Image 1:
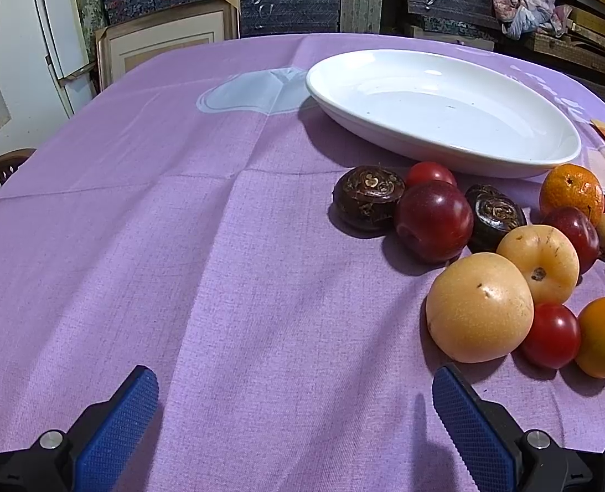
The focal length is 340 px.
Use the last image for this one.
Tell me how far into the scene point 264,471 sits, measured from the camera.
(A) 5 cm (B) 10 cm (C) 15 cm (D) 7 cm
(B)
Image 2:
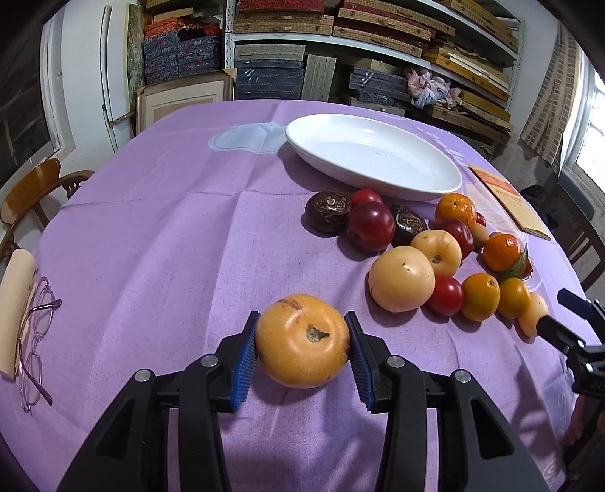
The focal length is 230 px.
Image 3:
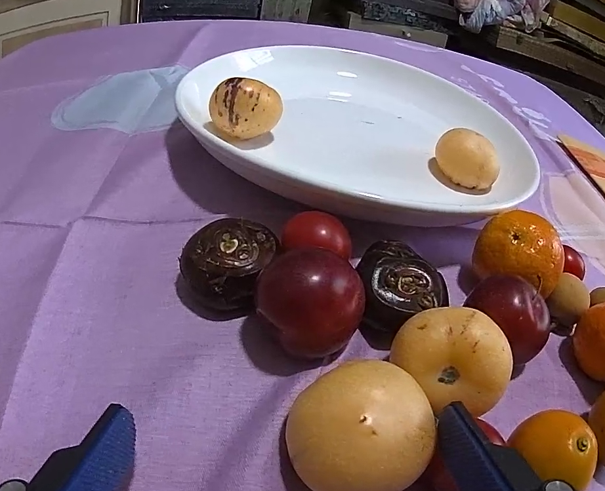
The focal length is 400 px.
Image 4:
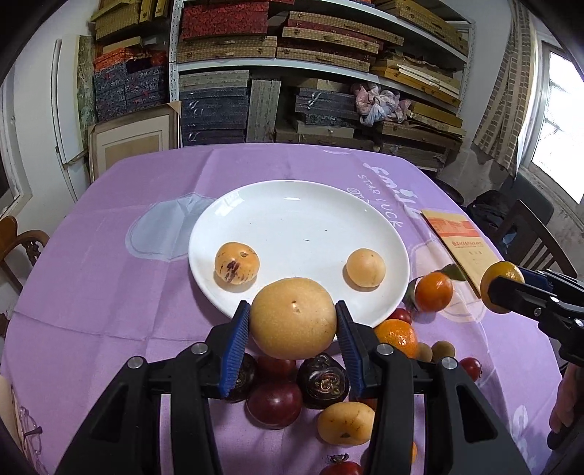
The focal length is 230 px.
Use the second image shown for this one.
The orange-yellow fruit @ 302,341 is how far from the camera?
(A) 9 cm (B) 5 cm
(A)
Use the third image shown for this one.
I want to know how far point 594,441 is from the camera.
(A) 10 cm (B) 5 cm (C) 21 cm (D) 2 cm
(A)
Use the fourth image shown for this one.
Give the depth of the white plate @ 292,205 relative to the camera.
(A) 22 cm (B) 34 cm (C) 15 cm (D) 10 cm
(B)
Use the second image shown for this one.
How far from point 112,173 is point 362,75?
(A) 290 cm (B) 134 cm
(B)
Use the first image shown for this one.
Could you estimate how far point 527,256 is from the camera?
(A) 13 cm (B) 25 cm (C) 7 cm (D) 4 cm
(A)
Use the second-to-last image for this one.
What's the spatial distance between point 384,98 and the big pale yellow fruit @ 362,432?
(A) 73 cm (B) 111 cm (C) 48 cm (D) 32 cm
(D)
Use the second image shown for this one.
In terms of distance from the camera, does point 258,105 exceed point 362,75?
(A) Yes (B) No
(B)
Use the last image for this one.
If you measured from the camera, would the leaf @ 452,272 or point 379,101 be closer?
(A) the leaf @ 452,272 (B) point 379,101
(A)
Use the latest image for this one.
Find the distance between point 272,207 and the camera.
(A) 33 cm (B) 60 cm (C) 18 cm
(A)
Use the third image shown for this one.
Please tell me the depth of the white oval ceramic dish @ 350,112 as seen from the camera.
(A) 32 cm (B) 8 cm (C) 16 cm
(A)
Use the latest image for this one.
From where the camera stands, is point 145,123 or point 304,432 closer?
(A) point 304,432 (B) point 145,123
(A)
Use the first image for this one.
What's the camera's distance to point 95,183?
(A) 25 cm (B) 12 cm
(A)
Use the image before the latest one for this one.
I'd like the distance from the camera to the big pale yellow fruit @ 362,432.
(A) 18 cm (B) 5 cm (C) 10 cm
(C)
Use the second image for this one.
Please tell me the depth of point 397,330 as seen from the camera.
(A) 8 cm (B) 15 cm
(B)
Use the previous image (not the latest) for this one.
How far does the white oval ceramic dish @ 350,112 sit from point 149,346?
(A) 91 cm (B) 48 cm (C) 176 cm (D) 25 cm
(D)
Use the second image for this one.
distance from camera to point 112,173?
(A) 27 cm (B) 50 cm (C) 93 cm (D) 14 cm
(A)
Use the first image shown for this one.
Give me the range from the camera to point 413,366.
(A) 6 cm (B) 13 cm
(B)
